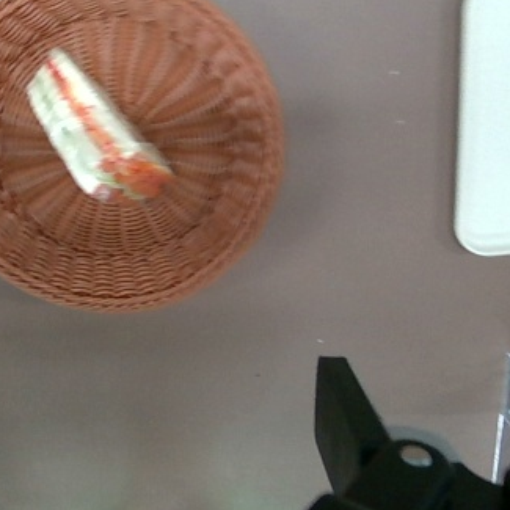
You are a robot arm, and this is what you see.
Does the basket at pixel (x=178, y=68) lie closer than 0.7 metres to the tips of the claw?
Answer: yep
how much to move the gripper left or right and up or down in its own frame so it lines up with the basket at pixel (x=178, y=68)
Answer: right: 0.006 metres / up: 0.079 metres
